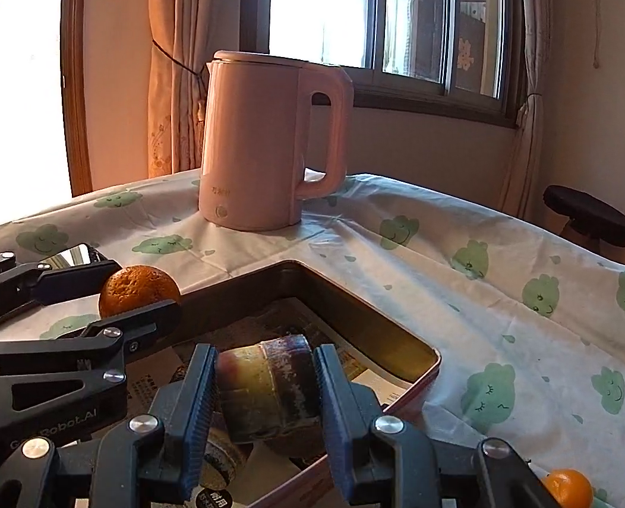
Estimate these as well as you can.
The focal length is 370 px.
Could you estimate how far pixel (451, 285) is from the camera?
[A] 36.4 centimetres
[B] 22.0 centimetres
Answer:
[A] 36.4 centimetres
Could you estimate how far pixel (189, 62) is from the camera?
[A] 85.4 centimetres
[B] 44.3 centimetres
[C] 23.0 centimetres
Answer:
[A] 85.4 centimetres
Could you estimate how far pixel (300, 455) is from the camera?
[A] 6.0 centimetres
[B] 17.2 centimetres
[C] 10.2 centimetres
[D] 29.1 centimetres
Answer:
[B] 17.2 centimetres
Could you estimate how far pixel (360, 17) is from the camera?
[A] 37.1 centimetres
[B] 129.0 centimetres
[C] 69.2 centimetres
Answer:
[B] 129.0 centimetres
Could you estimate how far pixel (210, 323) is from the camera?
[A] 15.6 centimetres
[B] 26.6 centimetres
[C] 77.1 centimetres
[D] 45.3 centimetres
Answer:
[B] 26.6 centimetres
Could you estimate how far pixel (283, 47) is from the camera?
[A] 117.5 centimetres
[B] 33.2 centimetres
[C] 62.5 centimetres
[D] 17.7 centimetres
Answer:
[A] 117.5 centimetres
